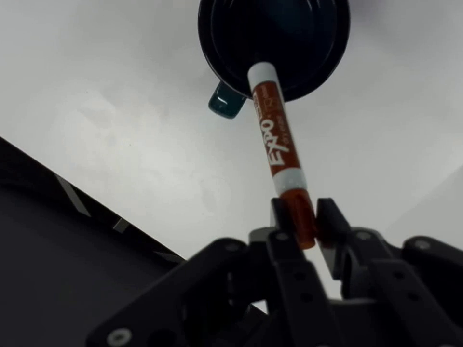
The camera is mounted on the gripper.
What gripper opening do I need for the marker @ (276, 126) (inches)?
0.6in
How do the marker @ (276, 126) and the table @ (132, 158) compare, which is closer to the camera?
the marker
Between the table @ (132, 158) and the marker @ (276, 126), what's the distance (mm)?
239mm
